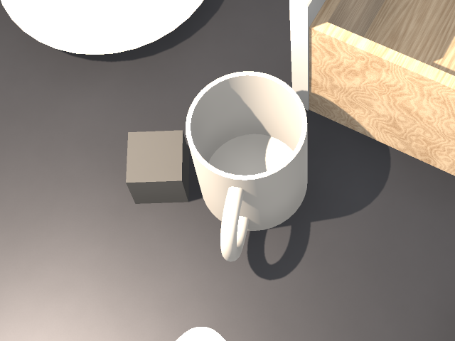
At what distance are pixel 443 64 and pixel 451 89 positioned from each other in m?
0.13

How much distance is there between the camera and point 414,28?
66.9cm

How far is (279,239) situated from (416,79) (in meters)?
0.15

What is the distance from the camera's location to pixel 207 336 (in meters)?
0.53

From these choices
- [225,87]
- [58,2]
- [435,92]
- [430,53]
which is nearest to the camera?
[435,92]

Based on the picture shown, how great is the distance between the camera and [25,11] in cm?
70.1

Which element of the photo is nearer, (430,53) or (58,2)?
(430,53)

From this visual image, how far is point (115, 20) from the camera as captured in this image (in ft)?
2.32

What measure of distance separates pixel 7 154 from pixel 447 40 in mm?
325

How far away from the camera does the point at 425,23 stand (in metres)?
0.67

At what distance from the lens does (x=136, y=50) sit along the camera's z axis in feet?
2.29

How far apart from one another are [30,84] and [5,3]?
0.06 metres

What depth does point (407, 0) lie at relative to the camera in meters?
0.68

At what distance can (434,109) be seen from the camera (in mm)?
563

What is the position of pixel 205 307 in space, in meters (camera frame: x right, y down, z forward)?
(-0.015, 0.090, 0.614)

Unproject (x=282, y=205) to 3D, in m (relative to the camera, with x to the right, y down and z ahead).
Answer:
(0.036, 0.023, 0.607)

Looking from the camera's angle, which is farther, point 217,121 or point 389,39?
point 389,39

